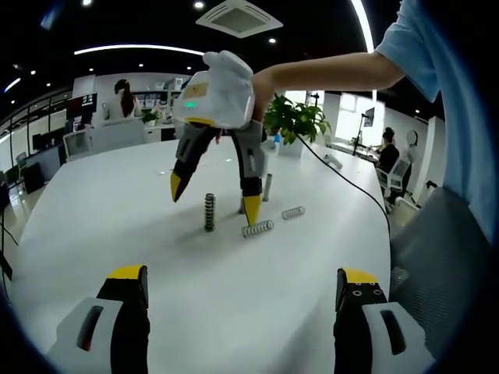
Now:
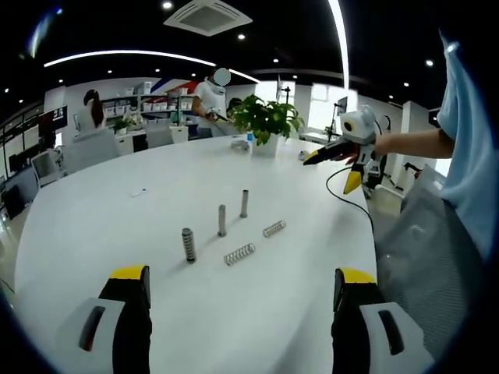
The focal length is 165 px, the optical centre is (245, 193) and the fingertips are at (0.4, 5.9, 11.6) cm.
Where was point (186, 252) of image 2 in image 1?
[206, 218]
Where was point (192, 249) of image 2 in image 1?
[212, 217]
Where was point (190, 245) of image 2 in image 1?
[211, 211]
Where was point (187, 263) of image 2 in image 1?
[205, 231]
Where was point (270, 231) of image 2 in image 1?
[288, 214]
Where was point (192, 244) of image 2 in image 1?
[213, 211]
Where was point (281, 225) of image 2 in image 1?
[300, 211]
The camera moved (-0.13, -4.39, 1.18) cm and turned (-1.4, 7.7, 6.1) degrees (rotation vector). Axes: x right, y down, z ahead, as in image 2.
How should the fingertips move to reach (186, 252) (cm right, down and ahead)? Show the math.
Same point in image 1: (206, 218)
Lens distortion: too large to triangulate
Estimated depth ~ 21.2 cm
Right of the camera ~ -8.3 cm
Down from the camera ~ 8.3 cm
From the fingertips = (right, down, depth) - fingertips = (-8.3, 8.3, 21.2) - (0.4, 5.9, 11.6) = (-8.7, 2.4, 9.6) cm
Is that point where the fingertips would close? no
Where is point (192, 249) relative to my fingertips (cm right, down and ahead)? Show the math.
Same point in image 1: (212, 217)
Lens distortion: too large to triangulate
Estimated depth ~ 21.5 cm
Right of the camera ~ -7.5 cm
Down from the camera ~ 7.9 cm
From the fingertips = (right, down, depth) - fingertips = (-7.5, 7.9, 21.5) - (0.4, 5.9, 11.6) = (-7.9, 2.0, 9.9) cm
Is that point where the fingertips would close? no
